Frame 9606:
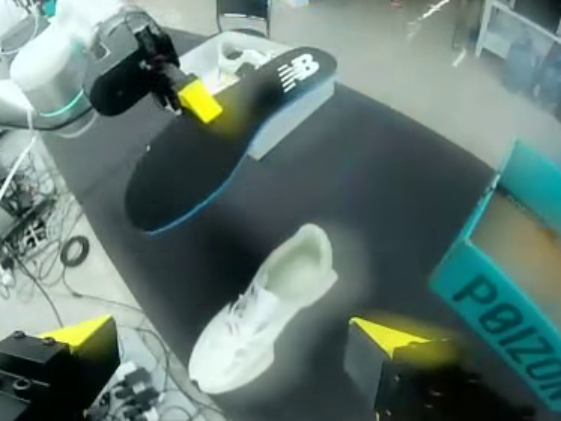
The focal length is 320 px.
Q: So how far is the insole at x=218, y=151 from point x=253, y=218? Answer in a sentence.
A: The distance of the insole at x=218, y=151 from point x=253, y=218 is about 331 millimetres.
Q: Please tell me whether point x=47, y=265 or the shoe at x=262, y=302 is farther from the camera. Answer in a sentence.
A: Of the pair point x=47, y=265 and the shoe at x=262, y=302, the one farther out is point x=47, y=265.
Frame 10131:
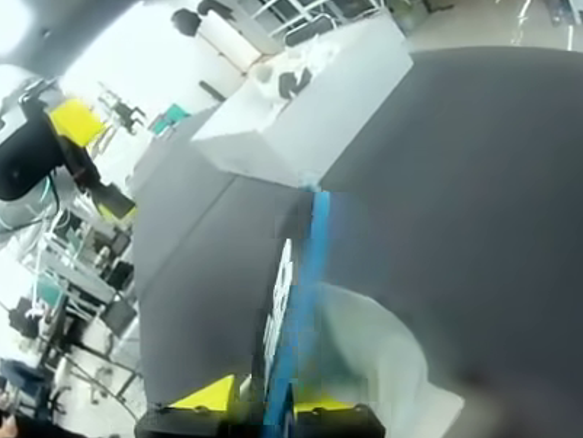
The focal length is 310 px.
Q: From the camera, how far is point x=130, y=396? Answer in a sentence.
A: As far as I can tell, point x=130, y=396 is 1768 millimetres from the camera.
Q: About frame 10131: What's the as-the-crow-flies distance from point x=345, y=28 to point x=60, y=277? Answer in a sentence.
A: The segment joining point x=345, y=28 and point x=60, y=277 has a length of 2336 millimetres.
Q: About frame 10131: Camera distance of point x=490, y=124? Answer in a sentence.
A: Relative to the camera, point x=490, y=124 sits at a depth of 254 millimetres.
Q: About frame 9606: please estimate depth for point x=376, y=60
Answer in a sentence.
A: Measured from the camera, point x=376, y=60 is 2172 millimetres away.
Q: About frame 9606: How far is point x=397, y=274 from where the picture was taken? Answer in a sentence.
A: Point x=397, y=274 has a depth from the camera of 510 millimetres.
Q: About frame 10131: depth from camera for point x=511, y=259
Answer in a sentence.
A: The depth at point x=511, y=259 is 171 millimetres.
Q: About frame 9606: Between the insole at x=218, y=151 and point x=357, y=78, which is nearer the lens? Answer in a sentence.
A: Comparing point x=357, y=78 and the insole at x=218, y=151, the smaller distance from the camera belongs to the insole at x=218, y=151.
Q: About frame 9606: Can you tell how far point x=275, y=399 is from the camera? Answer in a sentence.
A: Measured from the camera, point x=275, y=399 is 418 millimetres away.
